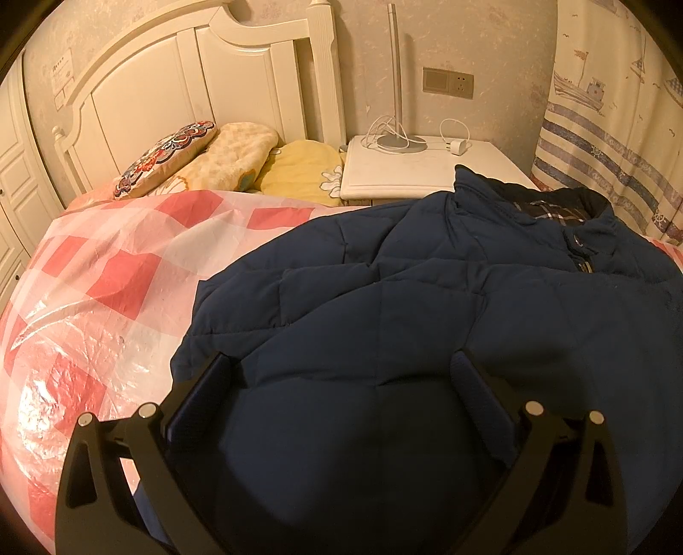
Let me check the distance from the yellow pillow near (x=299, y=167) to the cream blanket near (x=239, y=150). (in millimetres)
174 millimeters.
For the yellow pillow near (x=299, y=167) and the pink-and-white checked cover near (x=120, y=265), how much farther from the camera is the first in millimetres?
483 millimeters.
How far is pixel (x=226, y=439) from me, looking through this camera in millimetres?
86 millimeters.
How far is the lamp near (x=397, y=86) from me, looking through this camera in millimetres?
637 millimeters.
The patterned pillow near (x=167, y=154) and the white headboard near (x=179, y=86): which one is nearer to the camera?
The patterned pillow.
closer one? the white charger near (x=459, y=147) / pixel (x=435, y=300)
Pixel (x=435, y=300).
